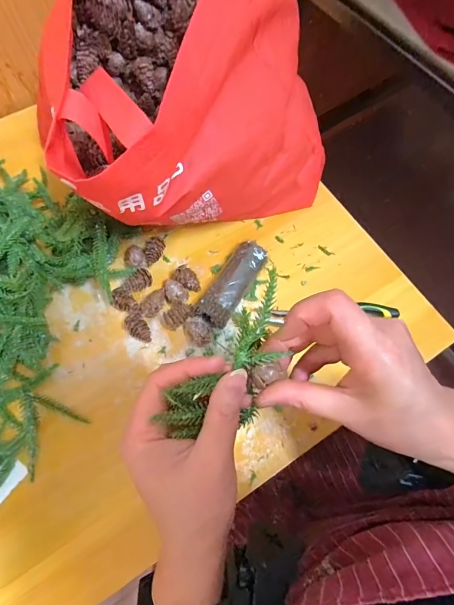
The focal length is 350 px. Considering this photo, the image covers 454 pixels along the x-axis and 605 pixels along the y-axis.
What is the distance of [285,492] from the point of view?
41.6 centimetres

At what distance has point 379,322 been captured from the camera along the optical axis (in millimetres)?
185

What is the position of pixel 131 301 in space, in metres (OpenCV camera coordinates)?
(-0.109, -0.001, 0.396)

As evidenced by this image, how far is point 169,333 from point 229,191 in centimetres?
16.8

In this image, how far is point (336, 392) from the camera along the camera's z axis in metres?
0.20

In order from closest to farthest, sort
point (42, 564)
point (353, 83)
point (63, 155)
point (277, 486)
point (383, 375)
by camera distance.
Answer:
point (383, 375)
point (63, 155)
point (42, 564)
point (277, 486)
point (353, 83)

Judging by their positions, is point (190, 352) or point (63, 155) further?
point (190, 352)

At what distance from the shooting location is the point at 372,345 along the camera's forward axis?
0.18m

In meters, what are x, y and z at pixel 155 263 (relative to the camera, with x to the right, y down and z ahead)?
(-0.087, -0.047, 0.423)

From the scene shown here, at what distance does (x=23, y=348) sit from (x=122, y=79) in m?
0.33

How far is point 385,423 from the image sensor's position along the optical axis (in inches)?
7.30

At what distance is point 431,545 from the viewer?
20.2 cm

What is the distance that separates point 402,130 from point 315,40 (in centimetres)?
22.5

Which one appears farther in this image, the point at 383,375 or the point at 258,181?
the point at 258,181

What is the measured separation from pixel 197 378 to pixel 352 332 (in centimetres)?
8.7

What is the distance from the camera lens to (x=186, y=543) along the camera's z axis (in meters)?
0.19

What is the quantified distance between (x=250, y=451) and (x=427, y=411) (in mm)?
205

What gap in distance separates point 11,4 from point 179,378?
53.0 cm

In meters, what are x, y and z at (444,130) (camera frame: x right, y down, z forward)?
(0.332, -0.263, 0.533)

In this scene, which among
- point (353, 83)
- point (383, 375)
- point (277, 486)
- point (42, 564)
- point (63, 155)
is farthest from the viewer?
point (353, 83)

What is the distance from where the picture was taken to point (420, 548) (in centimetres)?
20.3

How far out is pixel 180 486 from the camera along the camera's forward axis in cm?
18.9

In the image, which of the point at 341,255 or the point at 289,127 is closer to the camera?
the point at 289,127
